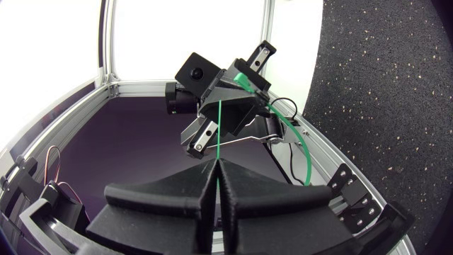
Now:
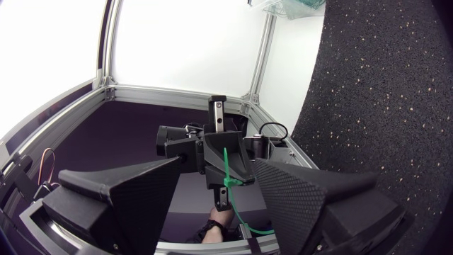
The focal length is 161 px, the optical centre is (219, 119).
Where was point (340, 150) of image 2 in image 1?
[354, 123]
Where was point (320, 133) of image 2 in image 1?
[332, 108]
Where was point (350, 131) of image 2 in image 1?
[362, 103]
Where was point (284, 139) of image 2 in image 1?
[295, 118]
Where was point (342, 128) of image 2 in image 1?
[354, 101]
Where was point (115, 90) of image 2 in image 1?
[119, 86]
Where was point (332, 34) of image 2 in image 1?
[333, 9]
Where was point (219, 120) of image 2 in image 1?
moved
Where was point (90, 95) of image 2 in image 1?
[93, 94]
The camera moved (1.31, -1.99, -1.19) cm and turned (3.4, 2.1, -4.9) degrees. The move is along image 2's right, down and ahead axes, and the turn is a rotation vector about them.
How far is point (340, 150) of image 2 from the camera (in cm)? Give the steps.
Same point in image 1: (354, 123)
Lens distortion: too large to triangulate
Estimated depth: about 29.0 cm
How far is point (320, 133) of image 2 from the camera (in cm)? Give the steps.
Same point in image 1: (332, 108)
Lens distortion: too large to triangulate
Estimated depth: about 36.5 cm
